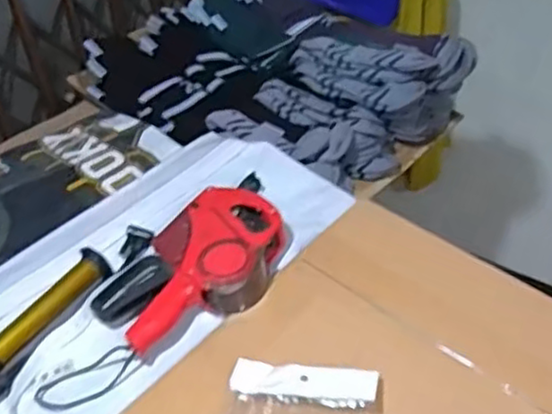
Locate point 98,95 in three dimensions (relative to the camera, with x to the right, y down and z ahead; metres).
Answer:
(-0.311, -0.197, 1.217)

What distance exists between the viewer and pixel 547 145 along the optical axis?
179.8 centimetres

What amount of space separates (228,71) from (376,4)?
0.484 m

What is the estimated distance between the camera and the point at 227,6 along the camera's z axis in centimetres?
130.3

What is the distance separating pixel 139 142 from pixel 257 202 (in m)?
0.321

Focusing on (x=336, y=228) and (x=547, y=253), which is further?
(x=547, y=253)

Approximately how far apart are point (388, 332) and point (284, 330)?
11.6 cm

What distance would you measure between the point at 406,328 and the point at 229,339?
0.196m

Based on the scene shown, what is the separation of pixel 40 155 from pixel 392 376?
0.640m

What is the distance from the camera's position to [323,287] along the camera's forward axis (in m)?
0.767

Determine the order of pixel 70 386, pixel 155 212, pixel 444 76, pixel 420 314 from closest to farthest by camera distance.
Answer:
pixel 70 386
pixel 420 314
pixel 155 212
pixel 444 76

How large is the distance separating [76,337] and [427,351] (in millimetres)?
367

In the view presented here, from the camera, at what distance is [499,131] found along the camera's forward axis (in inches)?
72.50

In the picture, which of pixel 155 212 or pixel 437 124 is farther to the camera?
pixel 437 124

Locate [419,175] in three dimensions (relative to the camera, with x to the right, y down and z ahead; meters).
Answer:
(0.378, -0.083, 1.764)

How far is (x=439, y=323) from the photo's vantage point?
76.7 centimetres

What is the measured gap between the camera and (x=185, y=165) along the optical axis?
0.910m

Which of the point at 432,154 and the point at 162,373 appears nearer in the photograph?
the point at 162,373

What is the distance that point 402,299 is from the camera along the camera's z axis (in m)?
0.773

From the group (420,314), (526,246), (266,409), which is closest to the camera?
(266,409)

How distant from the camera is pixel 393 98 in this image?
1.007 meters

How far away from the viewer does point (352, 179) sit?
1028mm

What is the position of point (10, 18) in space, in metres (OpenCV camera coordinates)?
(-0.730, -0.522, 1.914)
